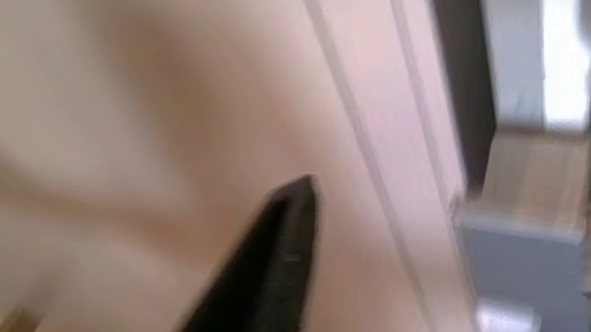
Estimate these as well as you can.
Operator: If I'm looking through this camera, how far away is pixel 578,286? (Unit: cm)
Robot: Estimated at 33.1 cm.
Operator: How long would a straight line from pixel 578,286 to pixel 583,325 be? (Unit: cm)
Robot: roughly 5.5 cm
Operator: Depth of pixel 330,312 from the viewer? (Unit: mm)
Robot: Its depth is about 739 mm.
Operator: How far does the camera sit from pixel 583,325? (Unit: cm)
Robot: The depth is 36.8 cm.
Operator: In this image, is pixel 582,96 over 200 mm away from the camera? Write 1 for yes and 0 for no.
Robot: 1
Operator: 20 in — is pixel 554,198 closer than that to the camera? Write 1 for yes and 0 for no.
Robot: 1
